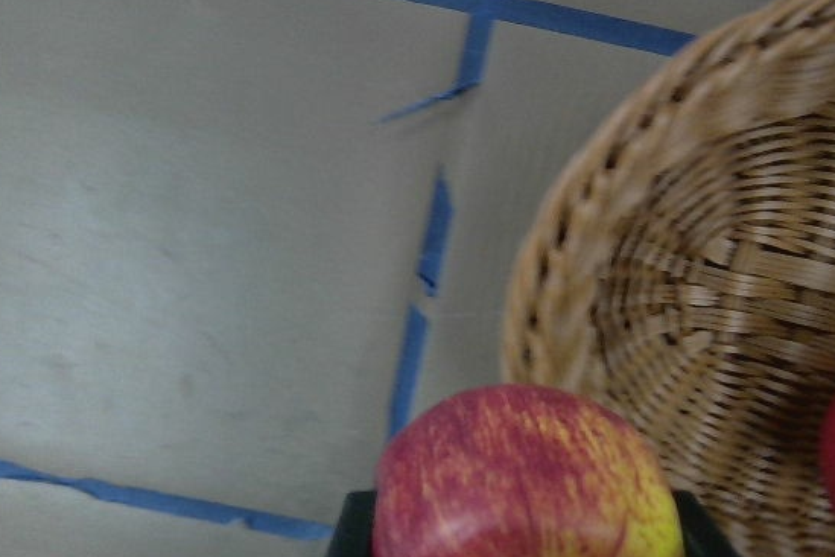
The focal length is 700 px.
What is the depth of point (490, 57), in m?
0.278
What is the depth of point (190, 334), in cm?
30.3
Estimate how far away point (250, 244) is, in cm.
29.4
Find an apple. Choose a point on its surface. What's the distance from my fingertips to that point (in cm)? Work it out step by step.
Where the fingertips would meet: at (520, 531), depth ≈ 16.0 cm
Apple: at (527, 522), depth ≈ 12.0 cm
Forward = object depth − fingertip depth = 12.0 − 16.0 = -4.0 cm
Right of the fingertips ≈ -0.2 cm
Down from the fingertips ≈ -1.6 cm
Distance = √(forward² + right² + down²) = √((-4.0)² + (-0.2)² + (-1.6)²) = 4.3 cm
